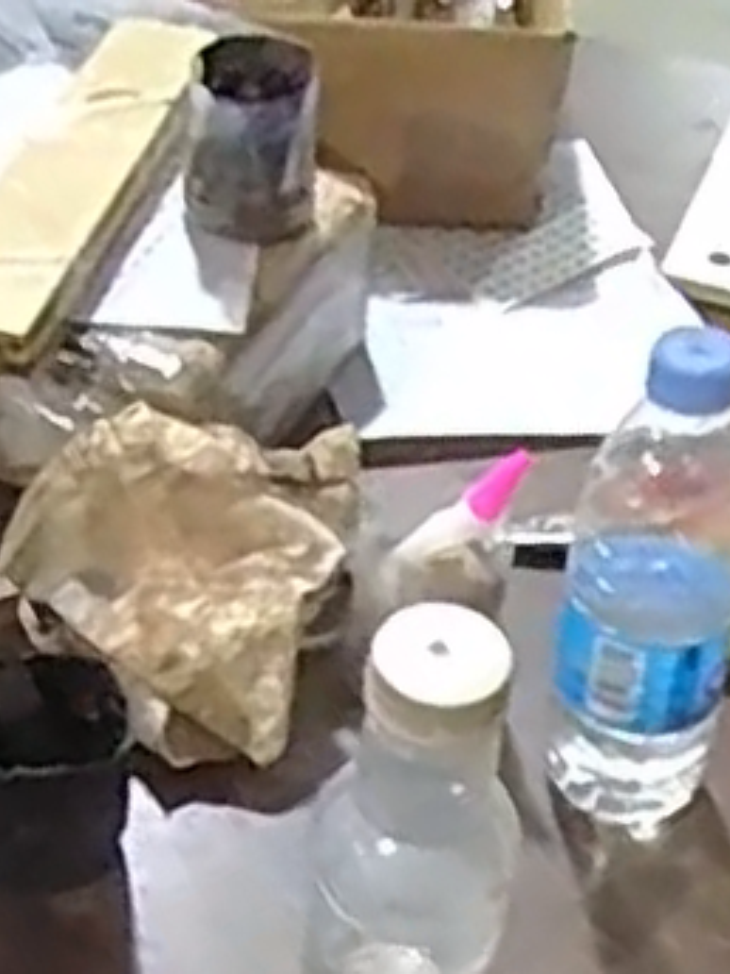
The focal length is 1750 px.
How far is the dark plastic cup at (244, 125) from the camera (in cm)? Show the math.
Endpoints: (262, 33), (250, 244)
Real span ≈ 9.9 cm
Apparent span = √((262 - 250)² + (244 - 33)²) = 211 px
Distance from the camera = focal length × real span / apparent span = 1750 × 9.9 / 211 = 82.1 cm
